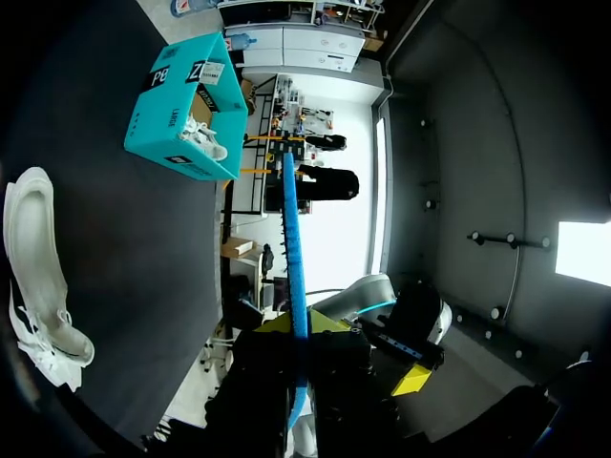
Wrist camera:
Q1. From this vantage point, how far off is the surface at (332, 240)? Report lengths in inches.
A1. Around 130.1 in.

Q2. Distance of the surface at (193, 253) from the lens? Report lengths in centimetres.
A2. 64.8 cm.

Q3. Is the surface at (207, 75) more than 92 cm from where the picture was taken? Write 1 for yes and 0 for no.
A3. 0

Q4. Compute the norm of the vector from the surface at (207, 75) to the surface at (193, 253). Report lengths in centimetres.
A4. Approximately 59.3 cm.

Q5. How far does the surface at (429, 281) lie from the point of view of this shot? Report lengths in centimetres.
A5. Roughly 276.6 cm.

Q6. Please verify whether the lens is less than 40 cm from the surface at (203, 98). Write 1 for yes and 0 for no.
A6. 0

